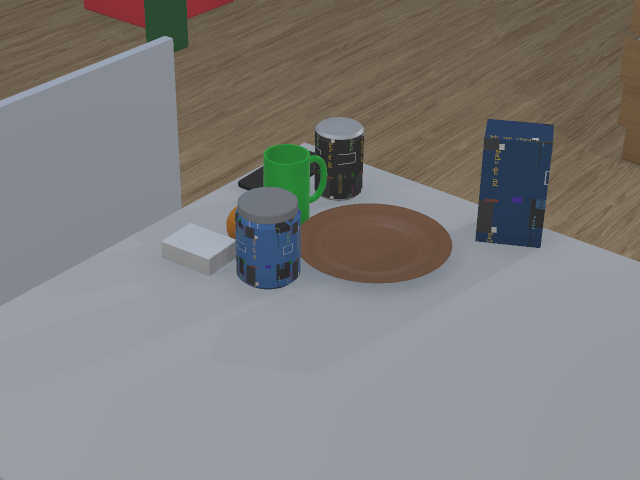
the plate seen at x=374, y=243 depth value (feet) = 5.8
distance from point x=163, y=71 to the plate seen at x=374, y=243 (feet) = 2.1
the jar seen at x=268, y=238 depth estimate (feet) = 5.3
